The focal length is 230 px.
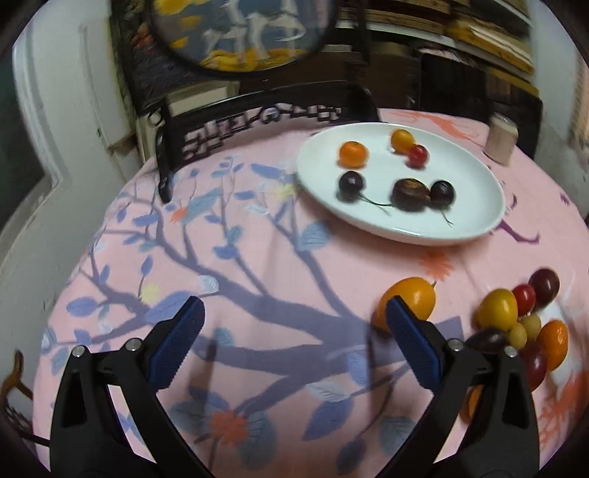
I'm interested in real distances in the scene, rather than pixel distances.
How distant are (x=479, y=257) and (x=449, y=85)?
2.492 metres

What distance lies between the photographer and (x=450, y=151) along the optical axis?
263 millimetres

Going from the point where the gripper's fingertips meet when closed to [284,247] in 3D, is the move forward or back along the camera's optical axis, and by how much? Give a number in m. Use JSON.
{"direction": "forward", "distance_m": 0.066}

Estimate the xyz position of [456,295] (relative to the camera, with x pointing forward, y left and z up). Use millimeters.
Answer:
(144, -132, -51)

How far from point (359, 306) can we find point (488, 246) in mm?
162

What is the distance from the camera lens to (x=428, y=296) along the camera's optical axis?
0.387 feet

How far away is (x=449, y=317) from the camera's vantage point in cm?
13.3

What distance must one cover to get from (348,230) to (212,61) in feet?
0.965

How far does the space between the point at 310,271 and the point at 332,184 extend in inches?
4.54

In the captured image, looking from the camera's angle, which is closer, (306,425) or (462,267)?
(306,425)

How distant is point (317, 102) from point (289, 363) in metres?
0.383

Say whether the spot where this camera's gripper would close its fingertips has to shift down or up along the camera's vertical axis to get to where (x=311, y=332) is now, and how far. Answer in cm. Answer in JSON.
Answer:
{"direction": "down", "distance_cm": 3.2}

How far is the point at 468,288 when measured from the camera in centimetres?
14.5

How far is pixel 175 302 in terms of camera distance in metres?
0.167

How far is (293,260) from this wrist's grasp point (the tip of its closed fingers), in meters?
0.057

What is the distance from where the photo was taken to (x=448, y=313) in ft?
0.443

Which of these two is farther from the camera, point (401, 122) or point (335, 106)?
point (401, 122)

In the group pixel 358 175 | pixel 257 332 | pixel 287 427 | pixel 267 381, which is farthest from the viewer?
pixel 358 175

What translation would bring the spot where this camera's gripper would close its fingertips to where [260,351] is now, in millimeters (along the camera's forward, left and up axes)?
(5, 23, -44)

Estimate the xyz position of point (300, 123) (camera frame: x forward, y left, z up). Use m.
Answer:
(0.381, -0.012, 0.201)

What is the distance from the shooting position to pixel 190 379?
0.121 m

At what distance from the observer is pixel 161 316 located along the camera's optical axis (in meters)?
0.158

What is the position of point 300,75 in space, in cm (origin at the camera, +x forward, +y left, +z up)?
(87.0, -2.9, 73.6)

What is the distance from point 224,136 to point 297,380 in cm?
34.6

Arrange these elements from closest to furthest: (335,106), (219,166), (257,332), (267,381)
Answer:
(267,381) < (257,332) < (219,166) < (335,106)

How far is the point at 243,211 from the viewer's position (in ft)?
0.778

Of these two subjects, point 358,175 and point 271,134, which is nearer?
point 358,175
